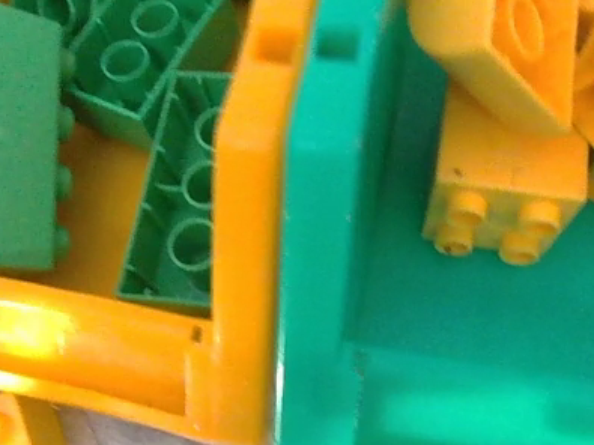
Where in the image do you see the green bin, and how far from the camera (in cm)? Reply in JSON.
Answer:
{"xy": [545, 421], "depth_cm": 9.5}

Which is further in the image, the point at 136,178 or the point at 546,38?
the point at 136,178

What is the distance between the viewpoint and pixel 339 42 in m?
0.090

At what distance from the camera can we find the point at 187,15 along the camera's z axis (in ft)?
0.588

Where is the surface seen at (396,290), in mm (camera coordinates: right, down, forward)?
(26, 18, 150)

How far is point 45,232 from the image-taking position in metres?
0.141

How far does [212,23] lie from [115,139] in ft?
0.142

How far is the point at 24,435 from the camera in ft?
0.427

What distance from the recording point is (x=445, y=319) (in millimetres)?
146

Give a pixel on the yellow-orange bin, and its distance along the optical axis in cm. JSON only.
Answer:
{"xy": [18, 331], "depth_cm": 11.6}

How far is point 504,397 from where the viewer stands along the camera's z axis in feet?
0.315

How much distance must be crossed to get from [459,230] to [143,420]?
83mm

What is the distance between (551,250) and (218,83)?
0.097 meters

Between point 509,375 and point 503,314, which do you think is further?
point 503,314

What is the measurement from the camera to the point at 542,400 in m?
0.095

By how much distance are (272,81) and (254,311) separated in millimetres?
36

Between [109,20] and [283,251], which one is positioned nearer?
[283,251]

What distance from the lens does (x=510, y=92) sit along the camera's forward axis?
108 mm

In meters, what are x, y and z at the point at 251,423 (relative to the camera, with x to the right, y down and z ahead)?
(-0.008, 0.037, 0.107)
